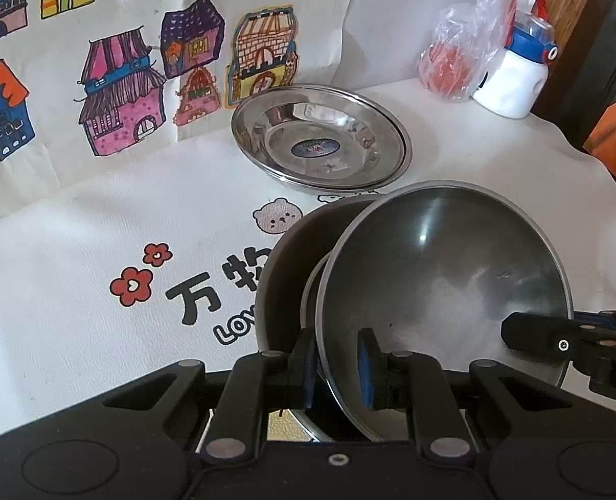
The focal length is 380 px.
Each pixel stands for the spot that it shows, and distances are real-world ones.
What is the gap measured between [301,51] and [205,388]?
1.196ft

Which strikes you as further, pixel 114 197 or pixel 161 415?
pixel 114 197

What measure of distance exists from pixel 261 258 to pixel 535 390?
22.7cm

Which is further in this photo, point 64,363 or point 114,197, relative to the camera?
point 114,197

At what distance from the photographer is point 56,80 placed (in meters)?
0.223

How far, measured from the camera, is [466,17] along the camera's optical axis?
39.3 centimetres

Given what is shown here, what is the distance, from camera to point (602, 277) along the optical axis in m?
0.324

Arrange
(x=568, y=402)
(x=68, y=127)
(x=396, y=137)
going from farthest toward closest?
(x=396, y=137)
(x=68, y=127)
(x=568, y=402)

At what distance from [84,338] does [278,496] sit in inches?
8.88

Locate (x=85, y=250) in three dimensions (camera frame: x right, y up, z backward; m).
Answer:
(-0.172, -0.001, -0.259)

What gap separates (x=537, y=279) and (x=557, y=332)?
3.3 cm

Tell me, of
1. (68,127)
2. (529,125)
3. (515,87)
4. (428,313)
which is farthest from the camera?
(529,125)

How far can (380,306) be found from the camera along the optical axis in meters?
0.170

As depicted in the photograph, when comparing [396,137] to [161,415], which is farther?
[396,137]

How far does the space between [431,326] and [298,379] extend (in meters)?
0.102

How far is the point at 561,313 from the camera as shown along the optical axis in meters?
0.155

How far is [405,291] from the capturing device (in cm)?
17.6

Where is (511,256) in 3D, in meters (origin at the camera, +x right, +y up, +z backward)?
(0.101, -0.003, -0.172)

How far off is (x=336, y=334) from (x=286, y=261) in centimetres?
5.6

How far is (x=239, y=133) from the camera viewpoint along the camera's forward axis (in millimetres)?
317

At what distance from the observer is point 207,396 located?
0.299 ft

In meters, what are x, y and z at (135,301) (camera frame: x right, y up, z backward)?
(-0.119, -0.036, -0.244)

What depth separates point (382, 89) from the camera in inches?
18.56
